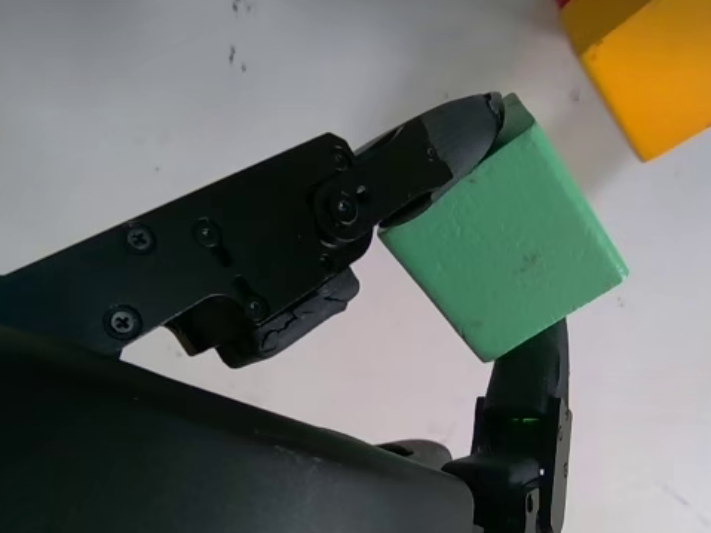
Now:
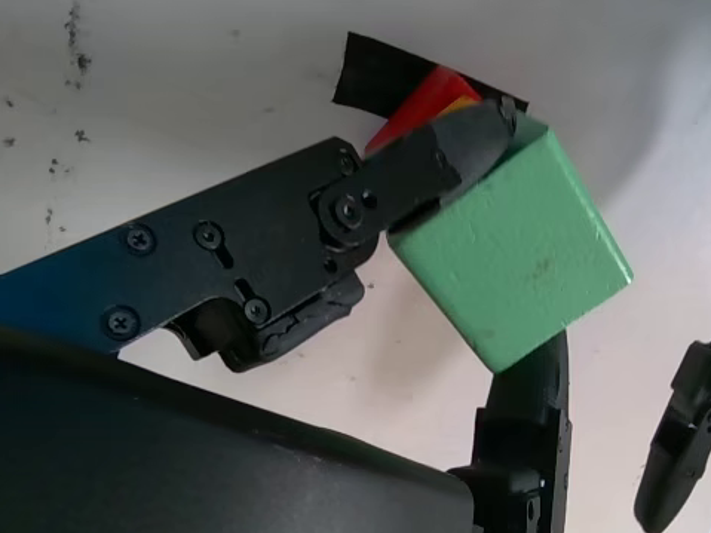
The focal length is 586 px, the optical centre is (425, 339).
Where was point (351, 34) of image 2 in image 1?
out of view
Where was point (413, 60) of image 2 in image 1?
out of view
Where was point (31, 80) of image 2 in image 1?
out of view
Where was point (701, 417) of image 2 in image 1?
out of view
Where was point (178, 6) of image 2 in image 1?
out of view
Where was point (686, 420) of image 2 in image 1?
out of view
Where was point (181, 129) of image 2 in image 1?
out of view
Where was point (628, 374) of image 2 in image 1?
out of view
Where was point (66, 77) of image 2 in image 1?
out of view
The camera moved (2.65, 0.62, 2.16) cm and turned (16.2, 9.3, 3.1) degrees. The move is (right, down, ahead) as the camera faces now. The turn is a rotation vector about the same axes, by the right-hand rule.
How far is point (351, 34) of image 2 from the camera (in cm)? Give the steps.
In image 1: out of view, so can't triangulate
Estimated depth ≈ 24.7 cm
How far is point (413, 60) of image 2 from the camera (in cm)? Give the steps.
In image 1: out of view, so can't triangulate
Estimated depth ≈ 25.4 cm
